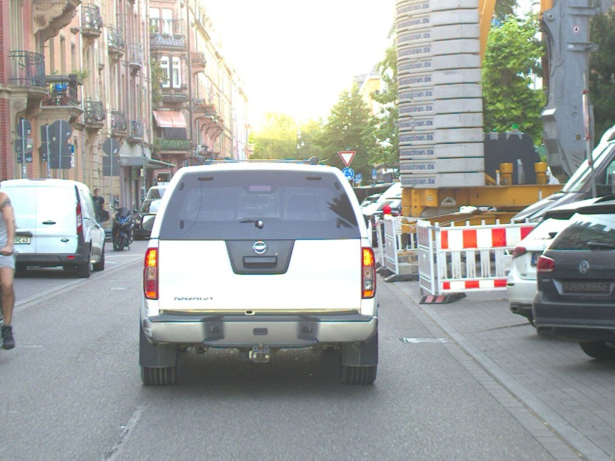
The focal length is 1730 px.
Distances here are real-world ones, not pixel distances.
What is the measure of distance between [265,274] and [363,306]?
745 millimetres

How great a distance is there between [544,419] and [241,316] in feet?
7.71

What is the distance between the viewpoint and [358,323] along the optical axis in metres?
12.5

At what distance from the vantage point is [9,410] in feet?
39.4

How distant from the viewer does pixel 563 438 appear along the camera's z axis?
35.4ft

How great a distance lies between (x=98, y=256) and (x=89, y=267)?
2.12 feet

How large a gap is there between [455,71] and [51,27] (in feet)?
76.9

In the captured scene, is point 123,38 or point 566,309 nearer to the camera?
point 566,309

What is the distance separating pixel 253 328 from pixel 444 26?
20286 mm

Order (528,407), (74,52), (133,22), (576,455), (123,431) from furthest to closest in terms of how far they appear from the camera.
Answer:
(133,22) → (74,52) → (528,407) → (123,431) → (576,455)

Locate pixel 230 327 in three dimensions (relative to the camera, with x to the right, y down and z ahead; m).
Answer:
(-0.56, 0.70, 12.45)

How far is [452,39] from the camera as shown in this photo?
32055 millimetres

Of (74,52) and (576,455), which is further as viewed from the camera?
(74,52)

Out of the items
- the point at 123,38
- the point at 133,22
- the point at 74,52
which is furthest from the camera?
the point at 133,22

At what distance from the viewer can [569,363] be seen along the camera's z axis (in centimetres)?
1513

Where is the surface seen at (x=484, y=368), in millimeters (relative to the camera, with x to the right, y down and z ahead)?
(1551, 1199, 15151)

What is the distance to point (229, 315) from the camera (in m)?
12.5

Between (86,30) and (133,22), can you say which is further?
(133,22)

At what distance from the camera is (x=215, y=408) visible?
12.2 m

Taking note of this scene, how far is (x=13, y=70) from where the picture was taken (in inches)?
1847

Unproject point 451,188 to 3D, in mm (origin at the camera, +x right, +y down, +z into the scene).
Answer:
(2710, -778, 32459)

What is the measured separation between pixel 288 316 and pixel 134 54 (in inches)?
2516

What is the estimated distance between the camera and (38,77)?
50061 mm
